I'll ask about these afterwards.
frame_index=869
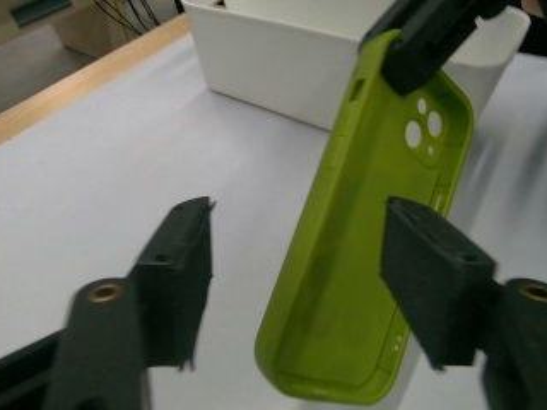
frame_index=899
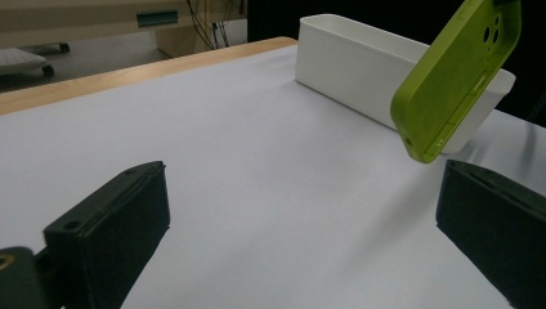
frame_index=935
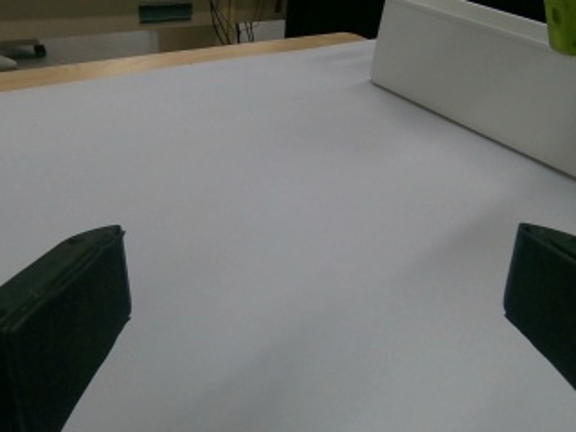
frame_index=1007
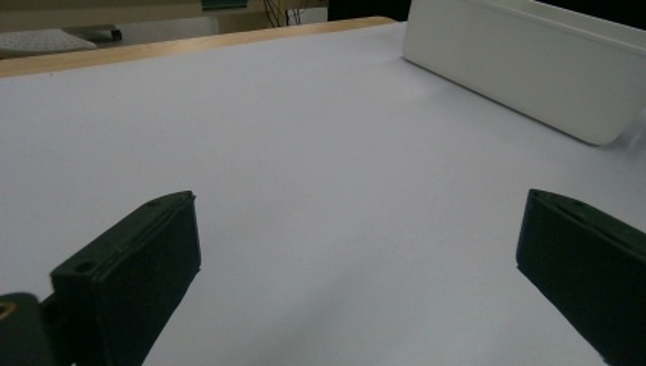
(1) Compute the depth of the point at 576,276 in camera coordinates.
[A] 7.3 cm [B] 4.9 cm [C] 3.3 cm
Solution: [A] 7.3 cm
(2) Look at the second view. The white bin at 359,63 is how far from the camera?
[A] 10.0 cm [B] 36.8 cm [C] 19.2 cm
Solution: [B] 36.8 cm
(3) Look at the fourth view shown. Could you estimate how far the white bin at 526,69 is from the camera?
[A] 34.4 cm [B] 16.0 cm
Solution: [A] 34.4 cm
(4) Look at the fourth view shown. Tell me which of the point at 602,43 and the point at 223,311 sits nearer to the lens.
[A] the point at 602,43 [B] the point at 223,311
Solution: [B] the point at 223,311
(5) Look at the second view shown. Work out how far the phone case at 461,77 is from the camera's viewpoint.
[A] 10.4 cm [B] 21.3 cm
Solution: [B] 21.3 cm
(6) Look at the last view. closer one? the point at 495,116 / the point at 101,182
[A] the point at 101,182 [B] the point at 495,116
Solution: [A] the point at 101,182
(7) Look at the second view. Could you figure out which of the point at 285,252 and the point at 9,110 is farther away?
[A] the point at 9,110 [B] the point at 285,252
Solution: [A] the point at 9,110
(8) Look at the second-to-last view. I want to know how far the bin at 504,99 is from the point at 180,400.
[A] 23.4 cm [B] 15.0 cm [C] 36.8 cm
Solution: [C] 36.8 cm
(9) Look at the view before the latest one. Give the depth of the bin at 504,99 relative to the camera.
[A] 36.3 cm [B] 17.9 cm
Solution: [A] 36.3 cm
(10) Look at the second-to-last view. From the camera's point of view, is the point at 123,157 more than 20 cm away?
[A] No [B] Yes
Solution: [B] Yes
